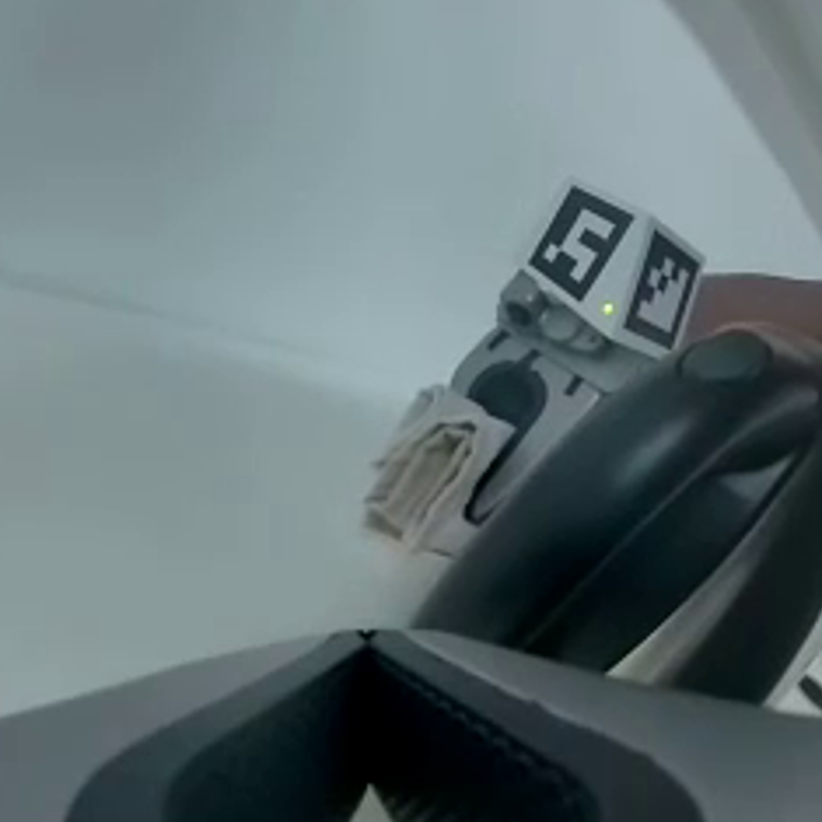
width of the cloth at column 445, row 445? No need to be exact.
50 millimetres

How long is the cloth at column 445, row 445 in reality? No need to be exact.
84 millimetres

Work out how far the cloth at column 445, row 445 is from the camera's viewpoint. No need to be exact.
260 millimetres

